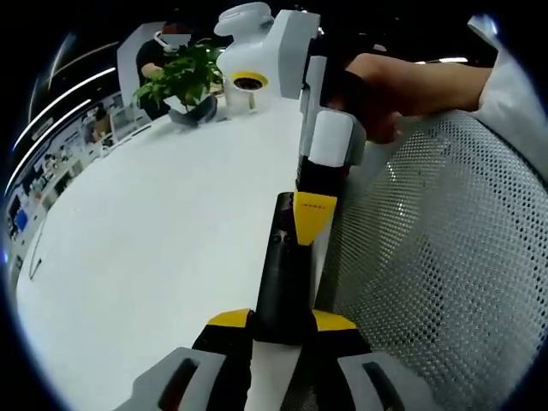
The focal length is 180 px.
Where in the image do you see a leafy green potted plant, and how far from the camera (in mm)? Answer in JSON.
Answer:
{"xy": [184, 81], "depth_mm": 403}

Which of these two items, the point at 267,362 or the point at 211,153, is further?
the point at 211,153

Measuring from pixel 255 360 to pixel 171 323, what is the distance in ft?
0.253

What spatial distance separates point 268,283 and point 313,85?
0.125m

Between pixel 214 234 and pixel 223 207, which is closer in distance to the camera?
pixel 214 234

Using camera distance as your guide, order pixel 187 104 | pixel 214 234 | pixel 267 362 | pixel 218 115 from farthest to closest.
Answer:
pixel 218 115, pixel 187 104, pixel 214 234, pixel 267 362

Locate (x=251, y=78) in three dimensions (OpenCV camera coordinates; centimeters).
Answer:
(-2.3, -9.9, 9.7)

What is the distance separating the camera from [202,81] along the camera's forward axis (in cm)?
43.4

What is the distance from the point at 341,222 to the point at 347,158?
12.4cm

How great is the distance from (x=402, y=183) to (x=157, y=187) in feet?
1.126

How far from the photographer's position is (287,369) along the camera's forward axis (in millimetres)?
96

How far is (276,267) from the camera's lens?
125mm

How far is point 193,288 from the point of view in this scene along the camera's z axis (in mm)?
139

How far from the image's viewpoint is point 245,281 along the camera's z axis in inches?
5.77

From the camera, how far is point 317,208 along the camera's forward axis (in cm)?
10.6

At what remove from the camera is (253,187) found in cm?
23.7

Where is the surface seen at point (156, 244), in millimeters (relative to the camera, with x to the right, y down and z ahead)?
(-147, 28, 171)

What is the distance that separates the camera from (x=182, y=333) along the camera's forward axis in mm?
110
